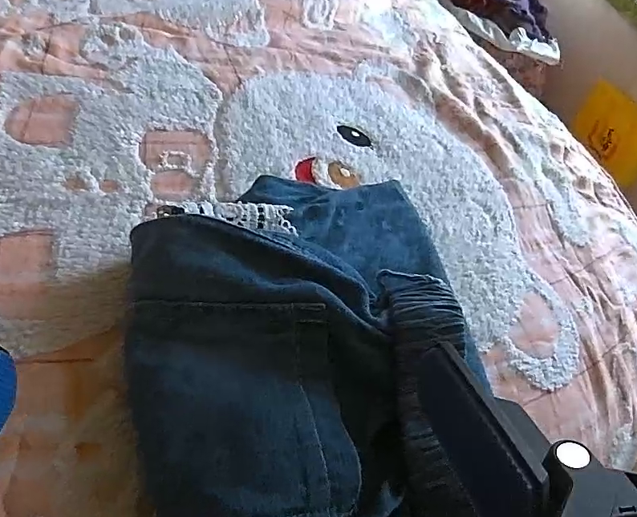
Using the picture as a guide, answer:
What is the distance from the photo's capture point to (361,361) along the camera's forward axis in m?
0.201

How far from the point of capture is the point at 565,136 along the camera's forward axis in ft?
1.860

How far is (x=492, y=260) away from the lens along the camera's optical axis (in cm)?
35.3

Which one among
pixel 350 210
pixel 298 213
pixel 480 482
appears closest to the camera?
pixel 480 482

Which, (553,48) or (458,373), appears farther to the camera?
(553,48)

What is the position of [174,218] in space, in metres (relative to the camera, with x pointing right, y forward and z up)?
(-0.061, 0.204, 0.017)

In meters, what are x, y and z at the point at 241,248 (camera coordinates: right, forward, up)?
(-0.032, 0.207, 0.004)

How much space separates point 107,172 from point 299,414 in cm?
18.3

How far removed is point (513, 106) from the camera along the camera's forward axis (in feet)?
1.858

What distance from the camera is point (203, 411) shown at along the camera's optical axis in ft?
0.564

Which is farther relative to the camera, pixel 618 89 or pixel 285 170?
pixel 618 89

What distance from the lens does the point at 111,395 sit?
193 mm

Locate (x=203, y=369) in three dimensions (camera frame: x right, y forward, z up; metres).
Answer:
(-0.042, 0.182, -0.043)

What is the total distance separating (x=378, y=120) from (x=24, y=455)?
37.4cm

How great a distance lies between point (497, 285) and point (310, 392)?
204mm

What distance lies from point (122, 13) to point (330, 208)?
0.295 meters

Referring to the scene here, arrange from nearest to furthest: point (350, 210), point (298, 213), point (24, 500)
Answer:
point (24, 500), point (298, 213), point (350, 210)

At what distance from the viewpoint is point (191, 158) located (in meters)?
0.304

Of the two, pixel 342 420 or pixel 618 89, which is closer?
pixel 342 420

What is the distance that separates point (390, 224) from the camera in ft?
0.966

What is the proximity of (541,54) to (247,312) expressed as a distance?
61.08 inches

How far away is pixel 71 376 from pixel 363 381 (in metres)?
0.123

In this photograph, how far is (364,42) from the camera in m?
0.531
